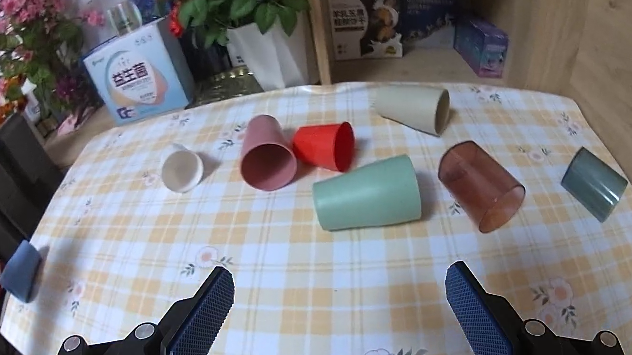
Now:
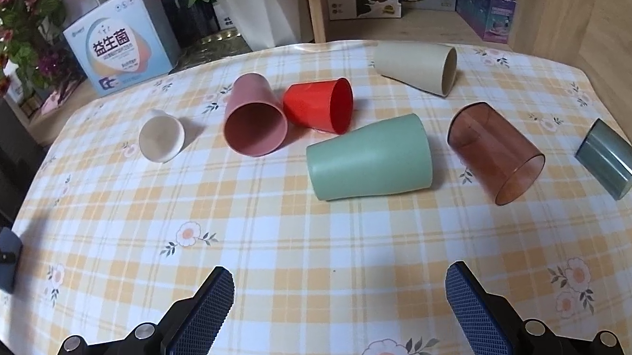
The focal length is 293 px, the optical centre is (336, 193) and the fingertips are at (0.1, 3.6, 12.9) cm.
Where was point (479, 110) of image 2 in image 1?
[466, 148]
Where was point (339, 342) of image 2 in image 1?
[338, 350]
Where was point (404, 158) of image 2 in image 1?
[397, 193]
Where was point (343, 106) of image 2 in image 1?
[345, 148]
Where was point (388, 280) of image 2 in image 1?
[383, 298]
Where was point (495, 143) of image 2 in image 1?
[480, 178]
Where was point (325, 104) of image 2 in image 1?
[329, 145]
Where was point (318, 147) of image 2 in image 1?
[323, 184]
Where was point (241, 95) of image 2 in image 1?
[256, 137]
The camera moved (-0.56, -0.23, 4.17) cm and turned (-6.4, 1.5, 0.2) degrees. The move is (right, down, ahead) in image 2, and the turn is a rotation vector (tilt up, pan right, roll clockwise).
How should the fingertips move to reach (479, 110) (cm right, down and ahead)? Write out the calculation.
Match in image 1: (466, 148)
Lens distortion: too large to triangulate
Depth by eye ≈ 26.2 cm
Right of the camera ≈ 14.4 cm
Down from the camera ≈ -8.5 cm
Offset = (right, down, depth) − fingertips = (14.4, -8.5, 26.2) − (0.1, 3.6, 12.9) = (14.3, -12.1, 13.3) cm
Between the fingers? no
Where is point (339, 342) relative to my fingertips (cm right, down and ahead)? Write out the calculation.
Match in image 1: (338, 350)
Lens distortion: too large to triangulate
Depth by eye ≈ 20.9 cm
Right of the camera ≈ 0.2 cm
Down from the camera ≈ 11.7 cm
Offset = (right, down, depth) − fingertips = (0.2, 11.7, 20.9) − (0.1, 3.6, 12.9) = (0.1, 8.1, 8.0) cm
Between the fingers? no
